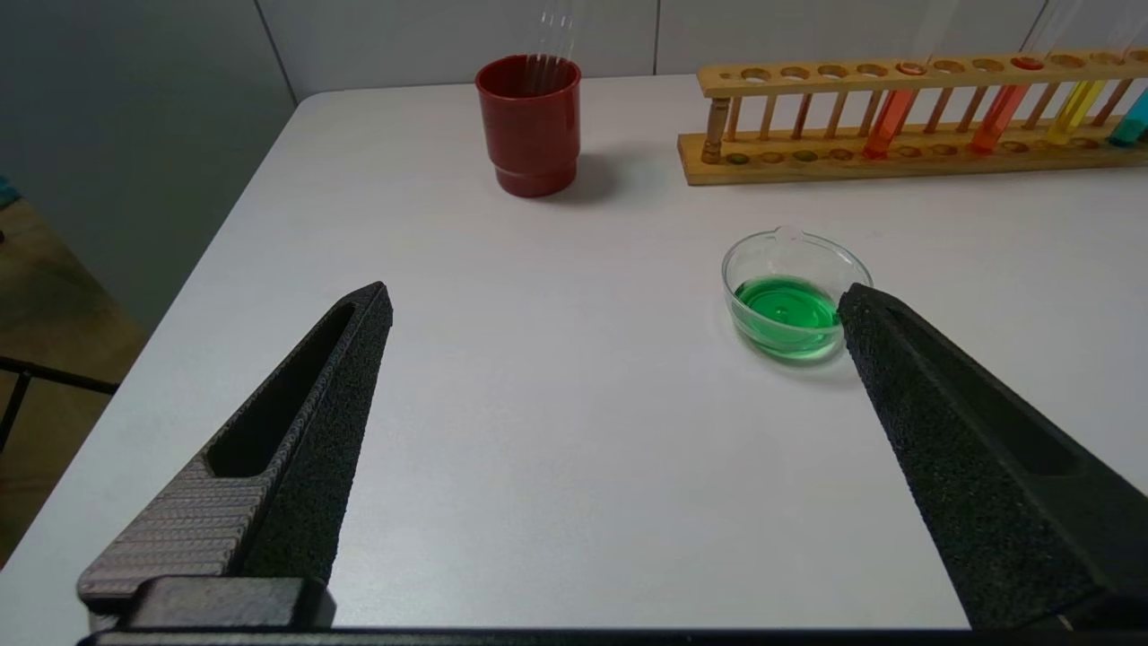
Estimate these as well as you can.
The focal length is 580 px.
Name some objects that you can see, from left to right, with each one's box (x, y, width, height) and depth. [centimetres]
- red cup: [475, 55, 106, 142], 44.5 cm
- wooden test tube rack: [678, 49, 470, 136], 55.6 cm
- glass dish: [722, 226, 151, 138], 39.8 cm
- red test tube: [970, 0, 111, 154], 48.8 cm

